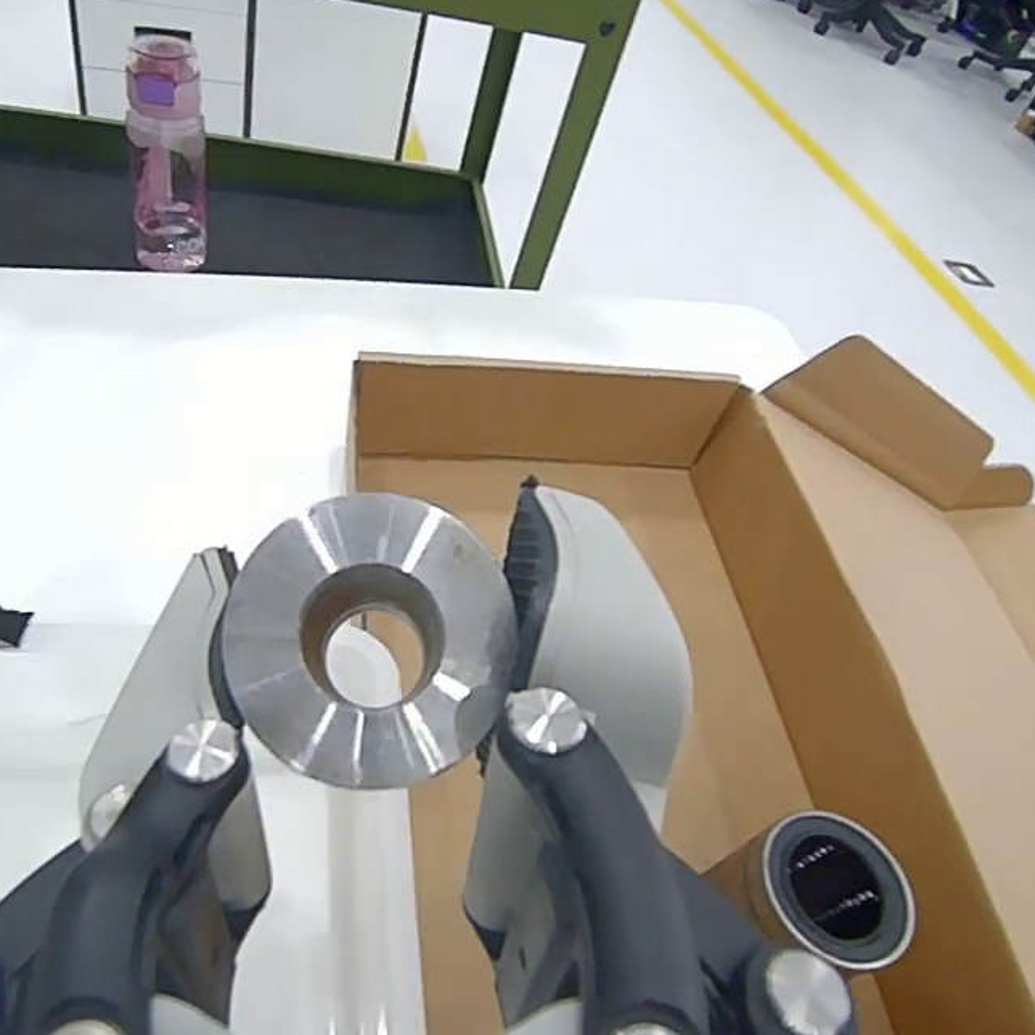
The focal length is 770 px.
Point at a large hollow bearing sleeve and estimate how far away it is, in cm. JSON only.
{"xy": [344, 558], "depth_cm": 11.1}
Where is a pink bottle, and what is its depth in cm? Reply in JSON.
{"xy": [166, 134], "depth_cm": 72.0}
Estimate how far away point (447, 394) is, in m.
0.404
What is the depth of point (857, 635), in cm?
32.6
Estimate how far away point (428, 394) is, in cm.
40.3
